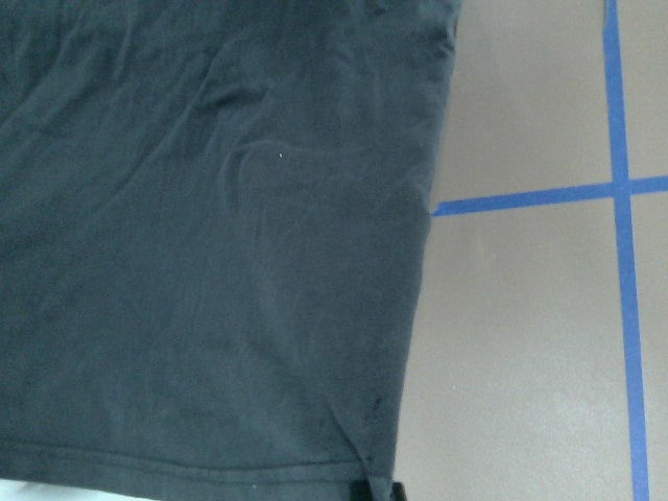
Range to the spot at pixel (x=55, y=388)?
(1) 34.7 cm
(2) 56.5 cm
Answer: (1) 34.7 cm
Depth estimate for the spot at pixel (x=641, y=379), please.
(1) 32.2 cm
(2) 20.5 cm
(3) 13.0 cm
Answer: (1) 32.2 cm
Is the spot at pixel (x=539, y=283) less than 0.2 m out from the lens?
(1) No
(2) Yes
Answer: (1) No
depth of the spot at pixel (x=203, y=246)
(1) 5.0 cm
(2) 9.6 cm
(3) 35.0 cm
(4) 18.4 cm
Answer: (3) 35.0 cm
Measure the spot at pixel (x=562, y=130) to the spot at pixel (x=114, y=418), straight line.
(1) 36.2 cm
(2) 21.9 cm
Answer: (1) 36.2 cm
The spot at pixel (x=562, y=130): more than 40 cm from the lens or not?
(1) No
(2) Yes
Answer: (1) No
